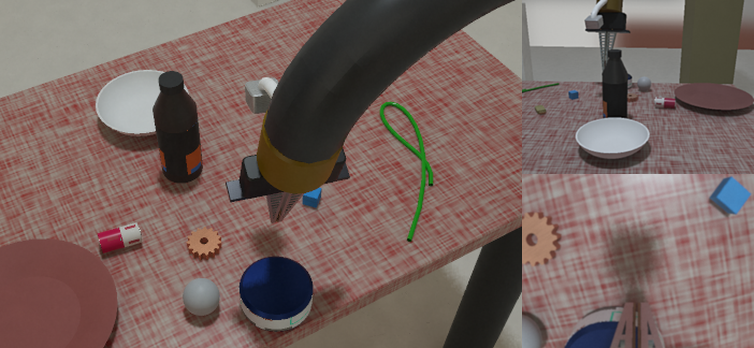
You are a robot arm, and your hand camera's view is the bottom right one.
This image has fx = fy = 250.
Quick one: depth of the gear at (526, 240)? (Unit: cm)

18.5 centimeters

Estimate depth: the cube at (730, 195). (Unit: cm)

16.6 centimeters

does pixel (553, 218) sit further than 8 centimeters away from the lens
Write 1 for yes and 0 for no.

1

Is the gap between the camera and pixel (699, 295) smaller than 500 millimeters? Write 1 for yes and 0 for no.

1

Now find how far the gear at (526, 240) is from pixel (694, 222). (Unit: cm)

13.3 centimeters

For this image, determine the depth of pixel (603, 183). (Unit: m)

0.185 meters

